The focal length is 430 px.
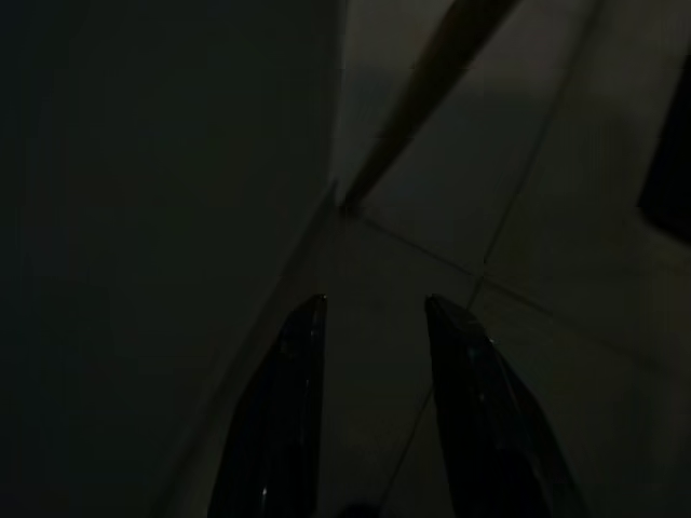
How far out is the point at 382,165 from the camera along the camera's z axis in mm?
656

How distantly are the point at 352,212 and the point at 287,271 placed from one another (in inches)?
6.00

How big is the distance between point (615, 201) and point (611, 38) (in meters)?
0.348

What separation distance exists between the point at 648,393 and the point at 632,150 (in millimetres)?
450

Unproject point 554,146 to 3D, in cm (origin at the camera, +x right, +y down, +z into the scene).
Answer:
(39.4, -21.8, 80.3)

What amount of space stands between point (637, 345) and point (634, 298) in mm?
85

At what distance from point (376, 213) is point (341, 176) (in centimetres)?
9.0

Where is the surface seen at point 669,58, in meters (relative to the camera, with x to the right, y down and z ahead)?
(0.656, -0.411, 0.856)

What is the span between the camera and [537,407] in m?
0.073

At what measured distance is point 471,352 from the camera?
3.25 inches

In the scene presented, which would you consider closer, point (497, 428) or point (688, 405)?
point (497, 428)

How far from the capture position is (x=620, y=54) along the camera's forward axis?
85.1 cm

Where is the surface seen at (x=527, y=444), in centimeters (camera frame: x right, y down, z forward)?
(2.9, 2.9, 6.7)

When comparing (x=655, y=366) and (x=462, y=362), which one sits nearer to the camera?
(x=462, y=362)

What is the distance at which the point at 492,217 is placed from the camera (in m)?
0.766

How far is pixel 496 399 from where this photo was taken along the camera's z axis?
7.3cm

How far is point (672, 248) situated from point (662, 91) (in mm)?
319

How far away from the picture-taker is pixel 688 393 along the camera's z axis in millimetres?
757

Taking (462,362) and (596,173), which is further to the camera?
(596,173)

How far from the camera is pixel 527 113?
812 millimetres

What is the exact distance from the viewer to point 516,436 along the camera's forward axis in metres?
0.068
